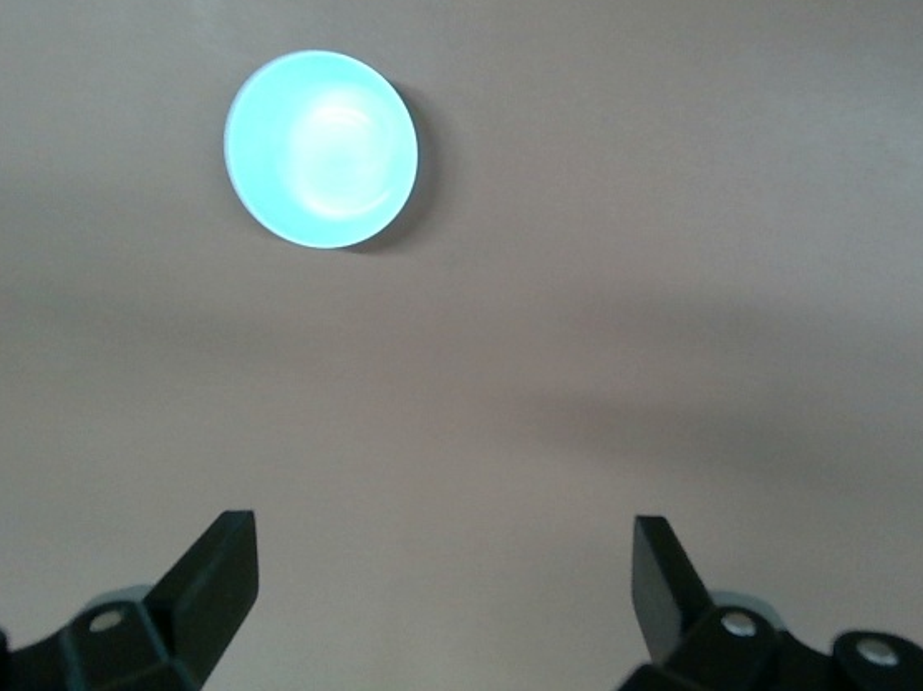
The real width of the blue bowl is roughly 12.2 centimeters.
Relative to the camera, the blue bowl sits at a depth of 43.6 centimeters.
